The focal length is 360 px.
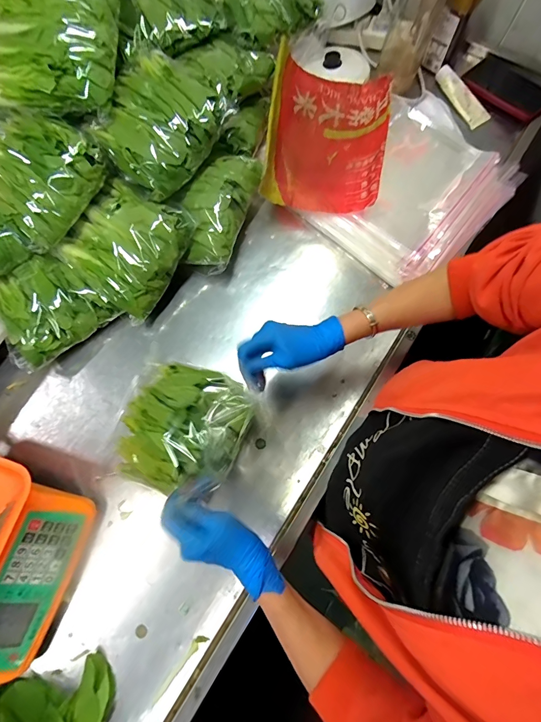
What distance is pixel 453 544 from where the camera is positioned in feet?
0.754

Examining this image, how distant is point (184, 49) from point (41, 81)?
25.9 centimetres

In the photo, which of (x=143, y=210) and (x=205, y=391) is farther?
(x=143, y=210)

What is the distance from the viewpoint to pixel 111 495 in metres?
0.560

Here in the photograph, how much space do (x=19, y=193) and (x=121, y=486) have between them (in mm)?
459

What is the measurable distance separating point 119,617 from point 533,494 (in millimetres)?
560

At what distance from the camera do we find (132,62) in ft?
1.945

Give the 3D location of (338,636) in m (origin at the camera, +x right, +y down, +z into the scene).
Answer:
(0.074, 0.301, 0.395)

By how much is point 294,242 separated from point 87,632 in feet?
2.277

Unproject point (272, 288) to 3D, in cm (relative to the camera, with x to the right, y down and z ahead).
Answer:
(0.4, -12.9, 64.2)

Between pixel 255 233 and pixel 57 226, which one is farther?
pixel 255 233

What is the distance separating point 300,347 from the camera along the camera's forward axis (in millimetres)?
441

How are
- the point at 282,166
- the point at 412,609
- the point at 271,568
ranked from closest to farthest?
the point at 412,609 < the point at 271,568 < the point at 282,166

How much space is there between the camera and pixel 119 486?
1.853 ft

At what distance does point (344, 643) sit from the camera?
0.390 metres

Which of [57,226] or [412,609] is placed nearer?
[412,609]

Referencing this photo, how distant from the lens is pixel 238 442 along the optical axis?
455mm

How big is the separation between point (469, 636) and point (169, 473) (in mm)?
351

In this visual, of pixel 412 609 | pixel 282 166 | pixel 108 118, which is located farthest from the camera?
pixel 282 166

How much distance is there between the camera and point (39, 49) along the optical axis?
1.632 ft

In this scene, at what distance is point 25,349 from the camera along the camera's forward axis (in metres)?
0.565

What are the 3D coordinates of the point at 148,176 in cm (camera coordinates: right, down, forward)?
(-18.3, -27.8, 54.6)

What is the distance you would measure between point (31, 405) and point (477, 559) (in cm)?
65.2
